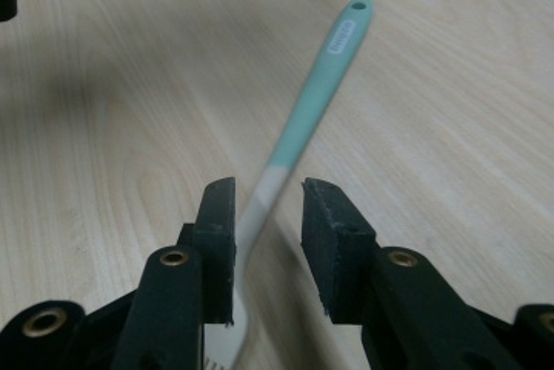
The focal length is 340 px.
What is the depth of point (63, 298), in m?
0.121
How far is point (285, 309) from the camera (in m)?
0.108
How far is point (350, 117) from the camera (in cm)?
13.9
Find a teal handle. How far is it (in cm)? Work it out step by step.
Position in the image: (347, 33)
Opposite edges: (308, 77), (334, 90)
Apparent span = √((334 - 308)² + (90 - 77)²) = 29 px
Real span ≈ 1.3 cm
Distance = focal length · real span / apparent span = 340 · 1.3 / 29 = 15.2 cm
